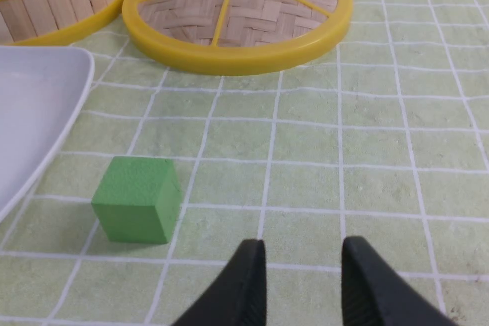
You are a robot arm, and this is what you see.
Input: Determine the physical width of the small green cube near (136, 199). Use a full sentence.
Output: The physical width of the small green cube near (136, 199) comes out to 5.2 cm.
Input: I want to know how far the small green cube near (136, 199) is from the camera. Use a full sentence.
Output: Measured from the camera, the small green cube near (136, 199) is 23.8 cm away.
